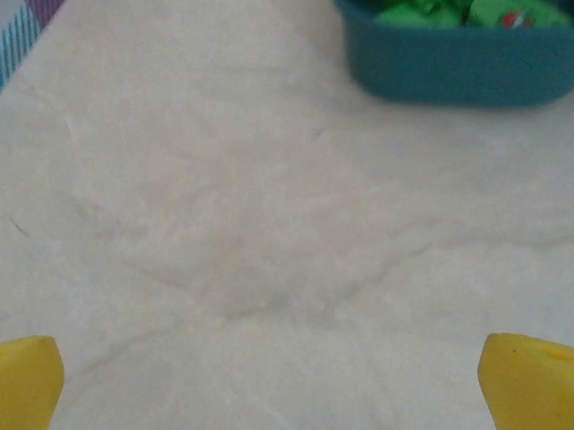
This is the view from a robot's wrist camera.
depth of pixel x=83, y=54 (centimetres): 33.0
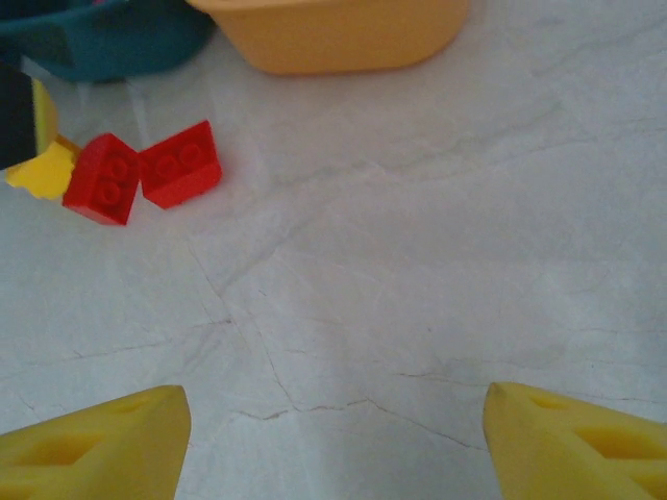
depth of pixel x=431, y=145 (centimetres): 21.5
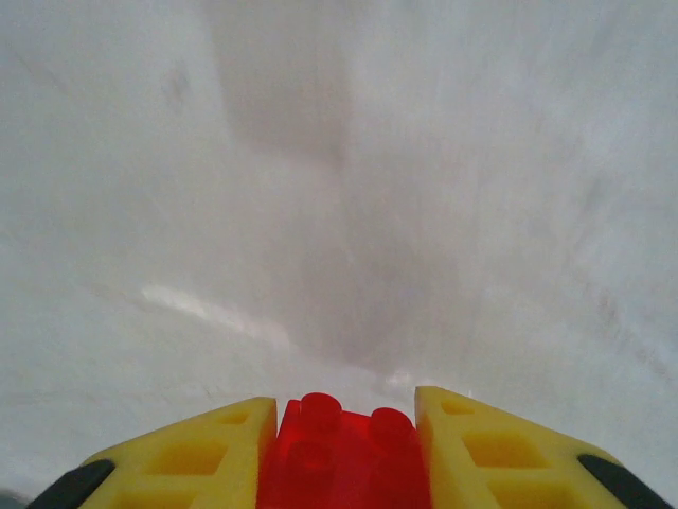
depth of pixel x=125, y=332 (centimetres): 14.1
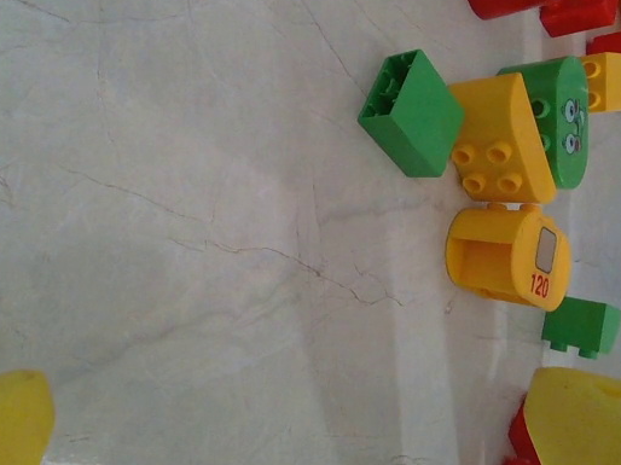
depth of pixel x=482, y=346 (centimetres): 25.2
